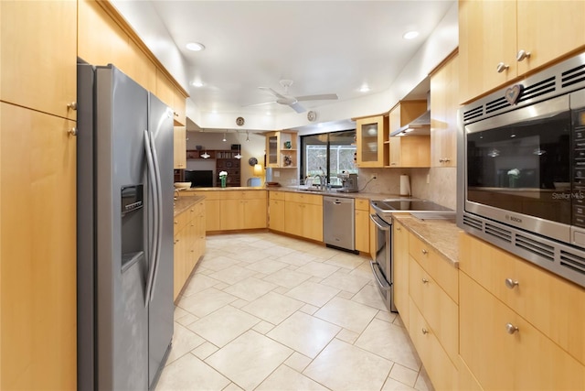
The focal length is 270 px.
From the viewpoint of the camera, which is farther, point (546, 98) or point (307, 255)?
point (307, 255)

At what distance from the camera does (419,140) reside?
11.4 ft

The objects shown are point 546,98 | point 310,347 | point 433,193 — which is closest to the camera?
point 546,98

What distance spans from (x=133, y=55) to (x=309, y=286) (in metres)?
2.70

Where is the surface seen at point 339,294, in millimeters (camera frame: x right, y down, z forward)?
(502, 1053, 2918)

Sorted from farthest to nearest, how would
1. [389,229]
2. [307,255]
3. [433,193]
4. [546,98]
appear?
[307,255], [433,193], [389,229], [546,98]

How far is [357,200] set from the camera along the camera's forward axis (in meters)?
4.22

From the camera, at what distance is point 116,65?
1.68 meters

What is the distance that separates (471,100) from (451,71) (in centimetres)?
130

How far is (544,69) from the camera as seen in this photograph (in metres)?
0.75

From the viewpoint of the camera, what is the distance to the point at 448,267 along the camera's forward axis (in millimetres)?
1345

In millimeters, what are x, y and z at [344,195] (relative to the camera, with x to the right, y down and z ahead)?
(832, 0, 4406)

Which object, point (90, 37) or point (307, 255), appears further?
point (307, 255)

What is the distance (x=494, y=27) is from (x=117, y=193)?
5.18 feet

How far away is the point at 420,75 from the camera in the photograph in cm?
285

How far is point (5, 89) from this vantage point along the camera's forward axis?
0.77m

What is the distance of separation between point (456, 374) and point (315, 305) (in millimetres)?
1548

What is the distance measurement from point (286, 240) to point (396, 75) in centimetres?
334

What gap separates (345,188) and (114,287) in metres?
4.19

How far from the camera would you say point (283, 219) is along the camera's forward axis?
18.1 feet

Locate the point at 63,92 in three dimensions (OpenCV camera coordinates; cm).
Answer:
(-85, -39, 102)

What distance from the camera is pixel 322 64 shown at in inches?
132

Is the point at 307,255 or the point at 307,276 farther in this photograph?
the point at 307,255
